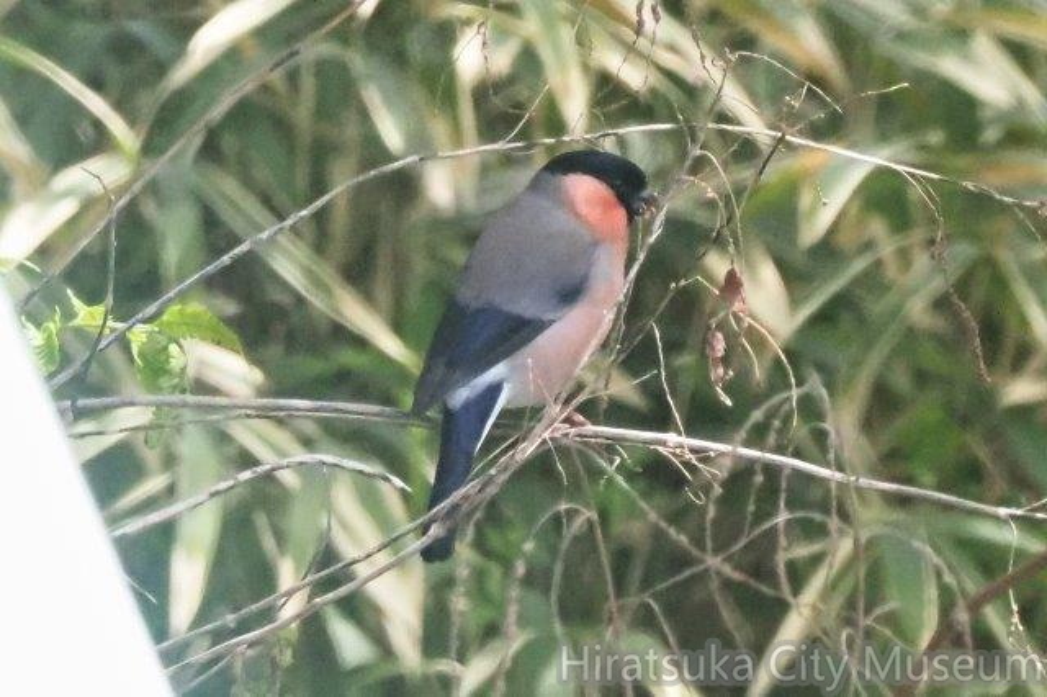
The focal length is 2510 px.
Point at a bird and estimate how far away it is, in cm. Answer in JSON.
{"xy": [529, 305], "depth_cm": 98.0}
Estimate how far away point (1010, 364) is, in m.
1.061
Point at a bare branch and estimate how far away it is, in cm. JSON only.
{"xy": [244, 480], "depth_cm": 73.8}
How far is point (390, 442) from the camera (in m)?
1.009
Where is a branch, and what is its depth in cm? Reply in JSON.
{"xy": [516, 148], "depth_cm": 76.2}
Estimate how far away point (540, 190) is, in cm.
102.1
